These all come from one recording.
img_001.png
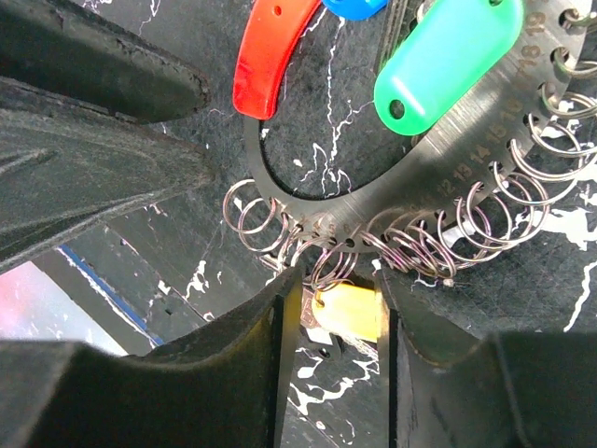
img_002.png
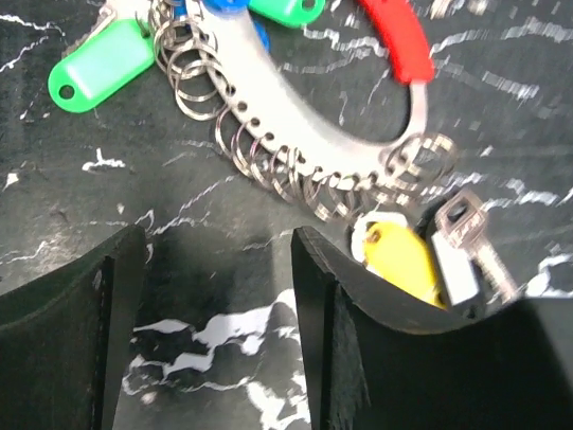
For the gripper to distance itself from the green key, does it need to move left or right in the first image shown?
left
